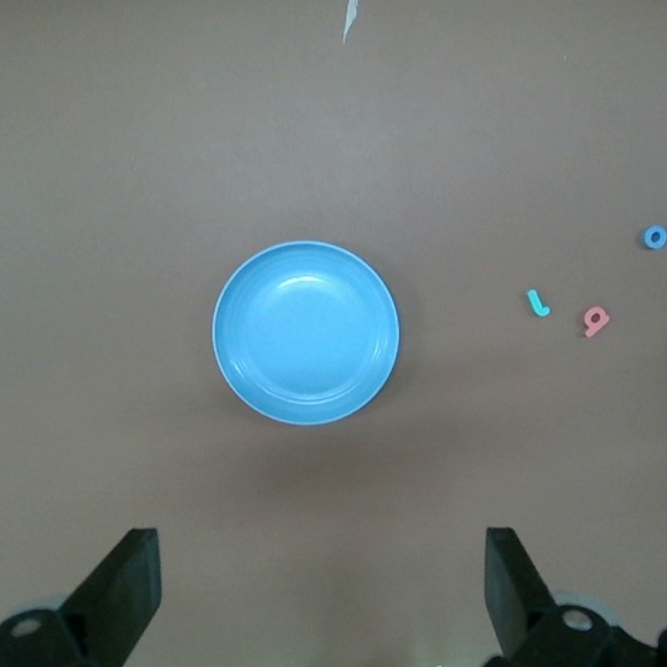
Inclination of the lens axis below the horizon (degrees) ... 81
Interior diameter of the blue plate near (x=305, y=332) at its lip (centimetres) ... 18
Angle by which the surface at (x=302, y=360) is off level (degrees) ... 2
